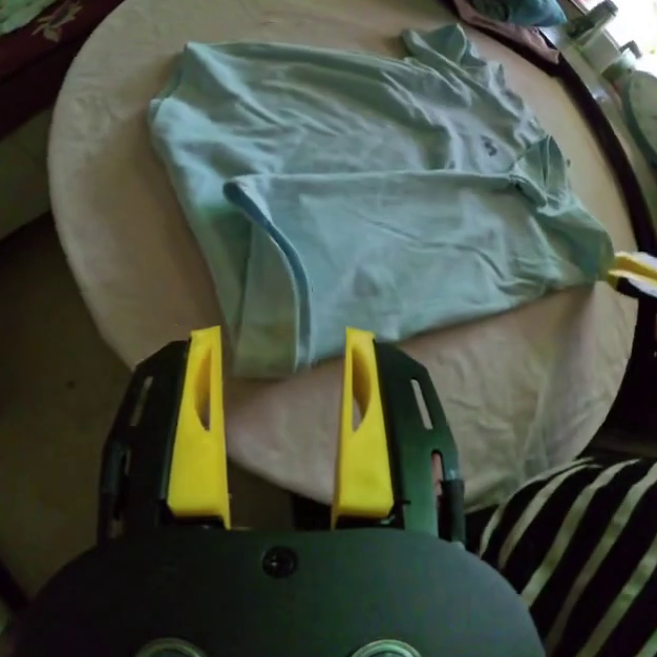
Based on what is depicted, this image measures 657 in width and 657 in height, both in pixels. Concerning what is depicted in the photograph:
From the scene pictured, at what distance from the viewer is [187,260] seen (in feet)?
0.589

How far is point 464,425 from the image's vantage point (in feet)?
0.771

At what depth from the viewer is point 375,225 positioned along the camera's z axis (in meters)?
0.216

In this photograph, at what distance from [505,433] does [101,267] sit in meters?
0.365

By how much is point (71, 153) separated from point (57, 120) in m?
0.058

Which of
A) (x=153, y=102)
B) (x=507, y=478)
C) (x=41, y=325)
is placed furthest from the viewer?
(x=41, y=325)

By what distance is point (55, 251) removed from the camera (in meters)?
0.710

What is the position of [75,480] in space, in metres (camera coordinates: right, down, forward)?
(-0.839, 0.525, 0.678)

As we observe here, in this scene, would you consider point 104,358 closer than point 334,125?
No

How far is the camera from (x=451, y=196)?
9.54 inches

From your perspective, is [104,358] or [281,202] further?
[104,358]

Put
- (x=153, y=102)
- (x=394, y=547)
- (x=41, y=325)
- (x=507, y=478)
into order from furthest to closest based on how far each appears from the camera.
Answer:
(x=41, y=325) > (x=507, y=478) > (x=153, y=102) > (x=394, y=547)

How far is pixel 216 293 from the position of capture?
0.183 meters

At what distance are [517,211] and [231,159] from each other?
28.4 centimetres

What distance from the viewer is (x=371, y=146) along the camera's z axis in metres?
0.223

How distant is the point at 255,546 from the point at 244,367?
0.136 metres

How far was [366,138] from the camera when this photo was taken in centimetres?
22.3

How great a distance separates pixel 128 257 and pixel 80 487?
3.434 feet

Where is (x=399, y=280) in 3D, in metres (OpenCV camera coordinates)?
(0.053, -0.035, 0.217)

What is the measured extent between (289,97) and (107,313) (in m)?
0.226

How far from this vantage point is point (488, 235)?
0.820 feet

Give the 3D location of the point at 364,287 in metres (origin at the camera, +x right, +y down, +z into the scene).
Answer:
(0.026, -0.029, 0.208)

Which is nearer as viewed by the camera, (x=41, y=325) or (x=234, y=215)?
(x=234, y=215)
